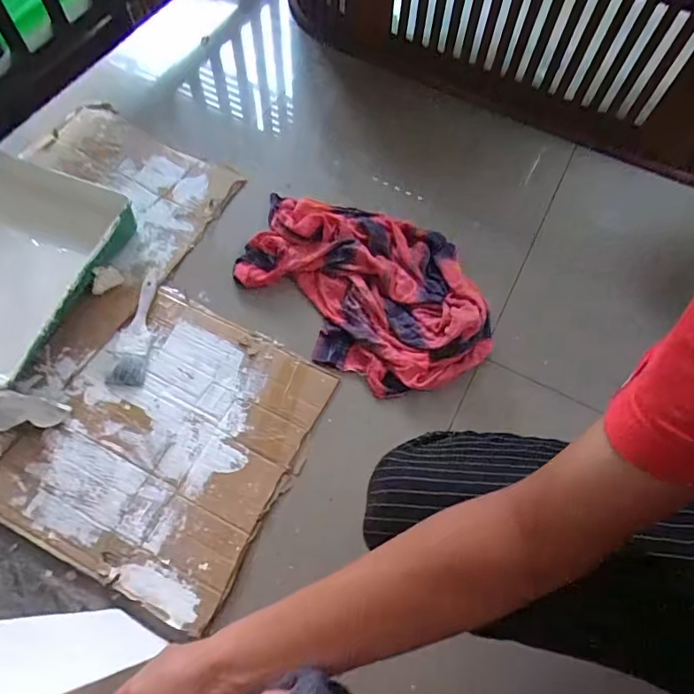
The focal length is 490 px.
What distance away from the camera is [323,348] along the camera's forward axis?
787 millimetres

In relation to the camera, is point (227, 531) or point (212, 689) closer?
point (212, 689)

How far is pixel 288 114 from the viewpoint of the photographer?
1407 millimetres

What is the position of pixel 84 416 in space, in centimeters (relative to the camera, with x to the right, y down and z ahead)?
(-37.9, 10.0, 71.2)

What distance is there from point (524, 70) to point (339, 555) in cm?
91.9

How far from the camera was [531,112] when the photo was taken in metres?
1.03

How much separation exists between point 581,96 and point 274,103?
80.9 centimetres

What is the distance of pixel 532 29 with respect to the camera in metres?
0.85

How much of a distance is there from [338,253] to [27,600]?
61.1cm

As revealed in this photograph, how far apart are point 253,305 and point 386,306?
22.2 centimetres

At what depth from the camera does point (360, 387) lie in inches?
29.71

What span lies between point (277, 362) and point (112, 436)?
0.26 m

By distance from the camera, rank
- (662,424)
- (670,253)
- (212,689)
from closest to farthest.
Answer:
(662,424) < (212,689) < (670,253)

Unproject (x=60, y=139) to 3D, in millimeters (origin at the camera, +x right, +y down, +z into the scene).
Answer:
(-531, -385, 914)

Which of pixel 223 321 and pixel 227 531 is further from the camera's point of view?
pixel 223 321

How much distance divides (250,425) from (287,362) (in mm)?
113

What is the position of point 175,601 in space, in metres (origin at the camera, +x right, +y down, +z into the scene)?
(-0.214, 0.317, 0.615)

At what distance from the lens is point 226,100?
1.40 metres

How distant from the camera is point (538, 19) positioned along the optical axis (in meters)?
0.83

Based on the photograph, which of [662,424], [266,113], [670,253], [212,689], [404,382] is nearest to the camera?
[662,424]

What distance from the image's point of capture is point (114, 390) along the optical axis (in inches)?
28.72

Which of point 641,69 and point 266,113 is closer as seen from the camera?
point 641,69

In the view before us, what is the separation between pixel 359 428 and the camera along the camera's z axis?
724 millimetres
